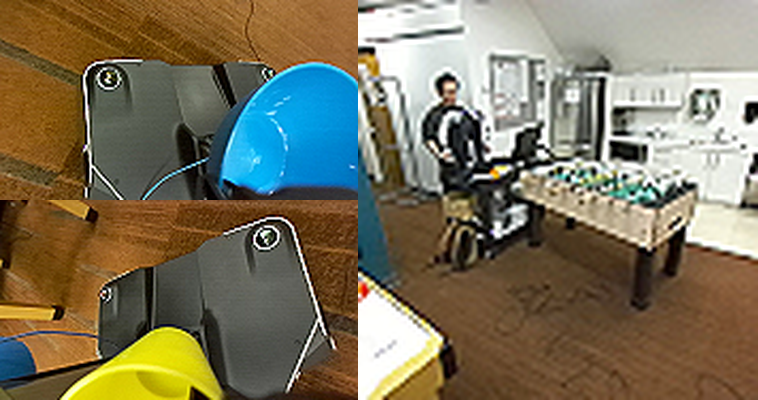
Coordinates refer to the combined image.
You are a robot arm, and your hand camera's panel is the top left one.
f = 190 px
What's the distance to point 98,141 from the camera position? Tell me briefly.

414mm.

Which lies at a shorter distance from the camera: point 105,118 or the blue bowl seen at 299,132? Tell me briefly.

I'd say the blue bowl seen at 299,132.

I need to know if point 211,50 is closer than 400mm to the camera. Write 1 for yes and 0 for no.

0

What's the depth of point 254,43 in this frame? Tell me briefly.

Roughly 1166mm.

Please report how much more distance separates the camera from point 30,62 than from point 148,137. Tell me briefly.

My estimate is 220mm.

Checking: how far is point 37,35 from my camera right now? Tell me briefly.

Around 696mm.

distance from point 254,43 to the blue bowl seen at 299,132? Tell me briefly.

Approximately 1091mm.

